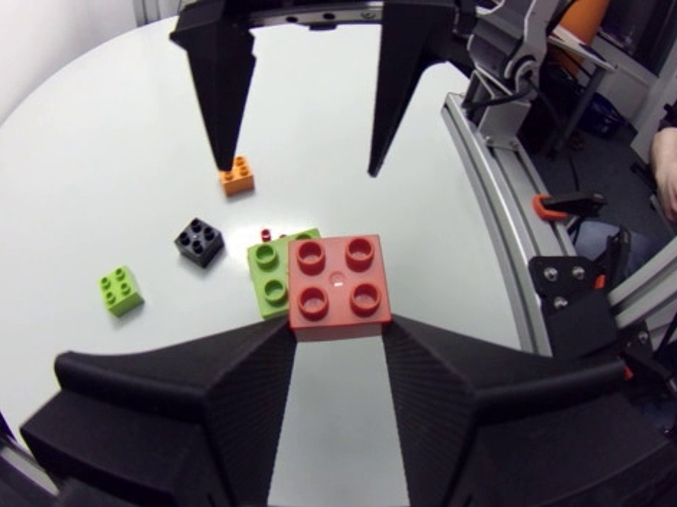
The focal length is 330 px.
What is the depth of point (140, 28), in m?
0.617
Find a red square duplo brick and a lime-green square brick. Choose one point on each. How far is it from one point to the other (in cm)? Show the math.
Red square duplo brick: pixel (339, 290), depth: about 10.9 cm
Lime-green square brick: pixel (120, 294), depth: about 22.2 cm
Difference across the image: about 18.1 cm
Depth difference = 22.2 - 10.9 = 11.3 cm
Total distance = sqrt(difference across the image^2 + depth difference^2) = sqrt(18.1^2 + 11.3^2) = 21.3 cm
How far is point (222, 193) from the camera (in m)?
0.316
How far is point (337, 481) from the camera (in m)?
0.180
